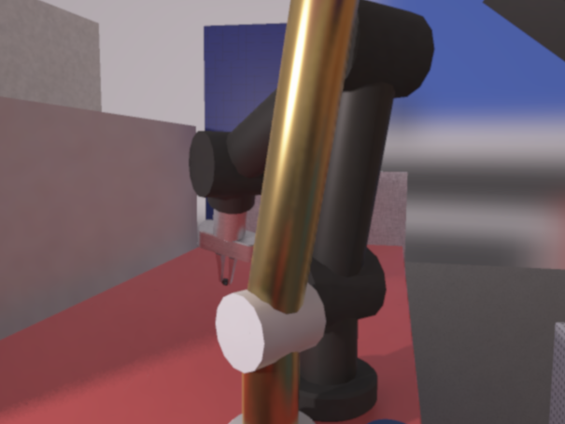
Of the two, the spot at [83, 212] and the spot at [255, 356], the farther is the spot at [83, 212].
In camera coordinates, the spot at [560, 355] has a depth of 1.4 meters.
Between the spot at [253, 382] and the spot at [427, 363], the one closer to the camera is the spot at [253, 382].
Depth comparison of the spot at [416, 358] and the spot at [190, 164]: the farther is the spot at [416, 358].
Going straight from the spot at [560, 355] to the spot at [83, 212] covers 1.4 meters.
